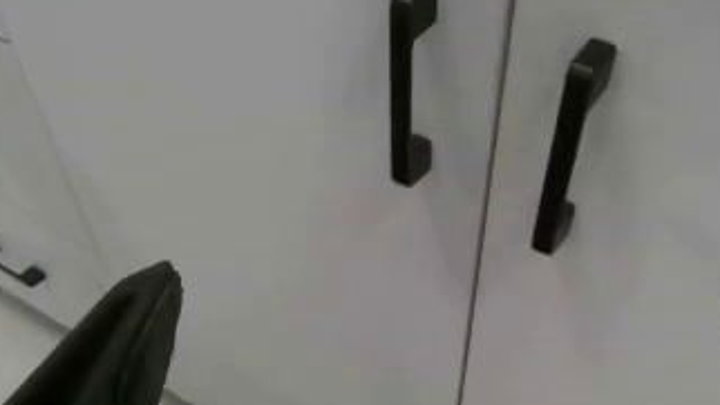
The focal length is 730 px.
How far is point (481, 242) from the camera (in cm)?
38.7
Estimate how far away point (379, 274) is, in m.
0.456
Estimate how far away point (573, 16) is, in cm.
27.2
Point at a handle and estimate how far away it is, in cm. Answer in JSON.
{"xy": [589, 70], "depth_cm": 27.0}
